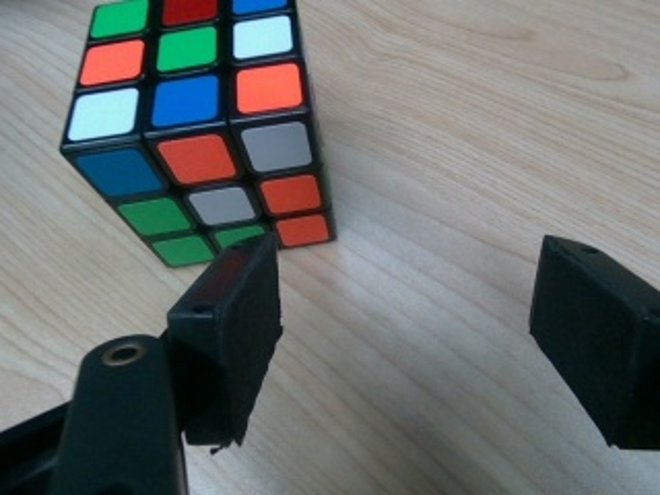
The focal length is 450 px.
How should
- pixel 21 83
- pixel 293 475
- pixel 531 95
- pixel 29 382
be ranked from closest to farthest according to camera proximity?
pixel 293 475 < pixel 29 382 < pixel 531 95 < pixel 21 83

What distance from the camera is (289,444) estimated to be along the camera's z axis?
4.60 inches

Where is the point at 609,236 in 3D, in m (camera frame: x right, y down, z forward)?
(0.088, -0.004, 0.134)

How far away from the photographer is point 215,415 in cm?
6.9

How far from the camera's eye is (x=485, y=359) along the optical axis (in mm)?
121

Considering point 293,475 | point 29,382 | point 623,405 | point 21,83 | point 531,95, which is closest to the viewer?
point 623,405

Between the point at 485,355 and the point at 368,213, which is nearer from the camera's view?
the point at 485,355

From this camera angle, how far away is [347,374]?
0.12m

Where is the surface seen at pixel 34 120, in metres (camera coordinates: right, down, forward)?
(-0.121, -0.052, 0.192)

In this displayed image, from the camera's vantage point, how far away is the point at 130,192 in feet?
0.37

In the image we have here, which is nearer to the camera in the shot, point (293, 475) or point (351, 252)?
point (293, 475)

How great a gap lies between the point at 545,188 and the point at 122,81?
128 millimetres

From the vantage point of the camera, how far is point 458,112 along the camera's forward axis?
6.58 inches

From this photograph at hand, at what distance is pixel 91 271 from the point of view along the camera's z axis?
0.497ft

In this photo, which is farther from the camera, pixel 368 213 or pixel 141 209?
pixel 368 213

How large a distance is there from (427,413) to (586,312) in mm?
56

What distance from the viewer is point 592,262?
7.7 cm

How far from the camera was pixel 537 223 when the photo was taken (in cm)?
14.0

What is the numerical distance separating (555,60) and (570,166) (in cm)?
5.5

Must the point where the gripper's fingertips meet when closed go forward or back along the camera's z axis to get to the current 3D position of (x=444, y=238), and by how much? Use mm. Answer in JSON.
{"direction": "forward", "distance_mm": 30}

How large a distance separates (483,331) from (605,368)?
56 mm

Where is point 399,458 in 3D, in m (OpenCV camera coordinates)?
(0.018, 0.053, 0.112)

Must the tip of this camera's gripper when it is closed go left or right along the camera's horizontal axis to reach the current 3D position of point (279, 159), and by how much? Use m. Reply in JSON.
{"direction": "left", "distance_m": 0.029}

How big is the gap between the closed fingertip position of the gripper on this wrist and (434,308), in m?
0.03

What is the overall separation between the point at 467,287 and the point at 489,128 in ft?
0.22

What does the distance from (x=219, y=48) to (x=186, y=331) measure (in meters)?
0.07

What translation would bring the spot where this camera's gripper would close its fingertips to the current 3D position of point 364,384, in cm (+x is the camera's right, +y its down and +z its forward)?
(-0.8, 2.9, 1.1)
